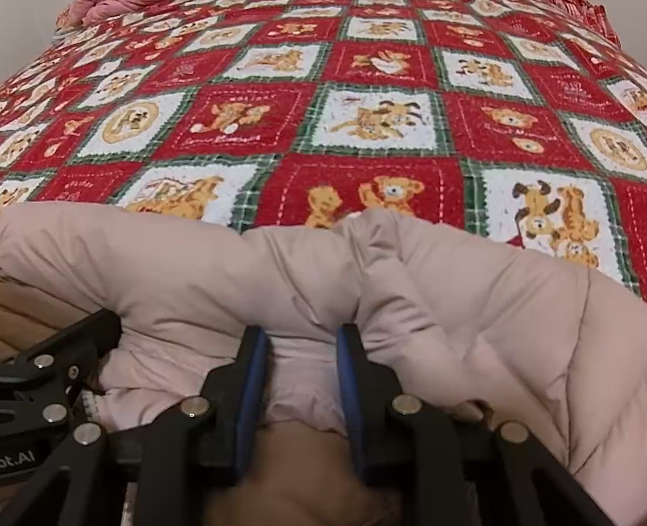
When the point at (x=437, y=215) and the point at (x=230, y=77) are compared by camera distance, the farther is the point at (x=230, y=77).
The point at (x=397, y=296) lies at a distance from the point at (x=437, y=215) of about 2.1 in.
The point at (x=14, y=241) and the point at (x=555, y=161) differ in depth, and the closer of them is the point at (x=14, y=241).
